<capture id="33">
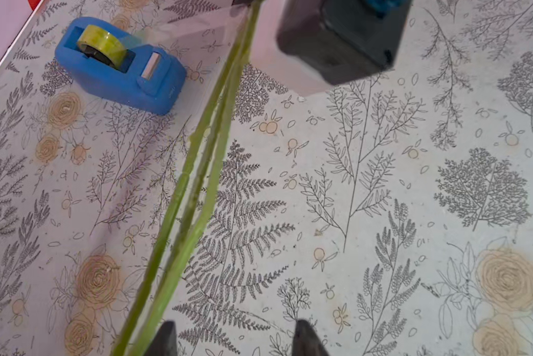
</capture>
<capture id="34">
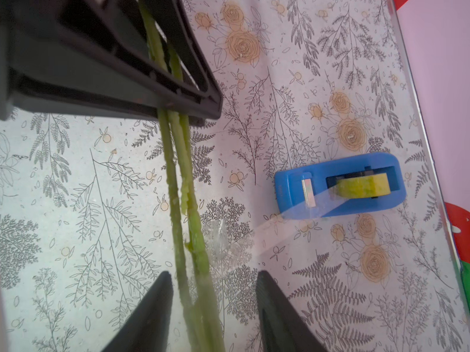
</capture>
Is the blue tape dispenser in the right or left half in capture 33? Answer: left
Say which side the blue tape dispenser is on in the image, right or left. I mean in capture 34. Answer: right
